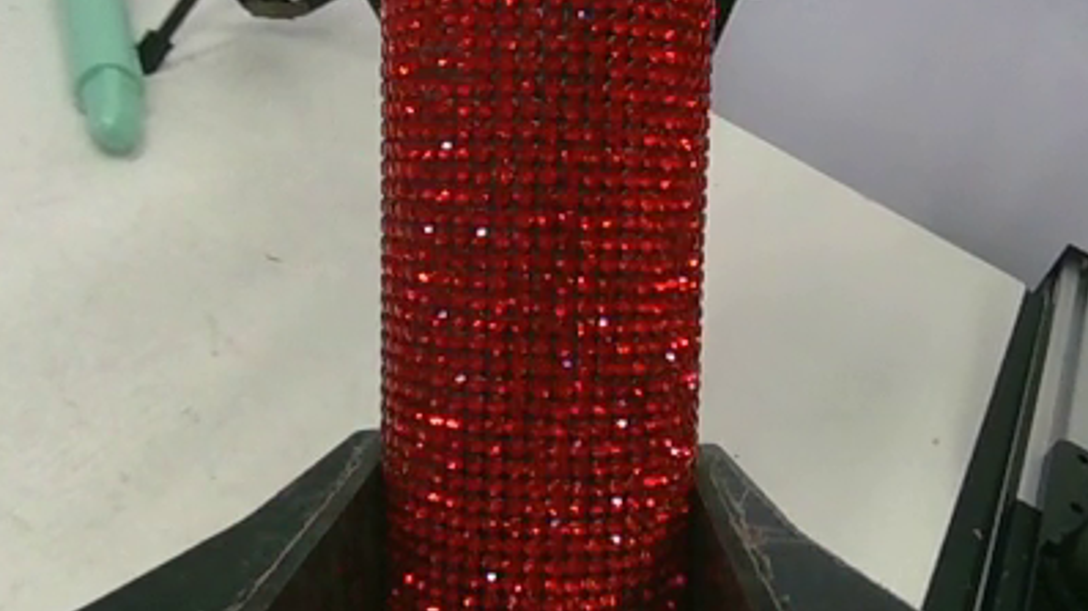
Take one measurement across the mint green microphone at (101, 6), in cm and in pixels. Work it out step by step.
Actual size: about 3.4 cm
Opposite edges: (57, 17), (126, 1)
Size in pixels = sqrt((126 - 57)^2 + (17 - 1)^2) = 71 px
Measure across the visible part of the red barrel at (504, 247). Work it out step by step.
Actual size: about 3.6 cm
Opposite edges: (382, 247), (702, 247)
Size in pixels = 702 - 382 = 320 px
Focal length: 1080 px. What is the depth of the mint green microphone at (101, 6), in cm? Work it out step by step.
Depth = focal length * actual size / size in pixels = 1080 * 3.4 / 71 = 51.7 cm
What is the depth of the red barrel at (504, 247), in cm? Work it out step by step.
Depth = focal length * actual size / size in pixels = 1080 * 3.6 / 320 = 12.2 cm
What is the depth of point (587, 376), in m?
0.115
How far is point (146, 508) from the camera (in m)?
0.365
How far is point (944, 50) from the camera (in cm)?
67.9
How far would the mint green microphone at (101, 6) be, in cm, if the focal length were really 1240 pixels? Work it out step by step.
Depth = focal length * actual size / size in pixels = 1240 * 3.4 / 71 = 59.4 cm
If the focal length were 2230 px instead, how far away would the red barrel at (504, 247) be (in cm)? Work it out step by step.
Depth = focal length * actual size / size in pixels = 2230 * 3.6 / 320 = 25.1 cm
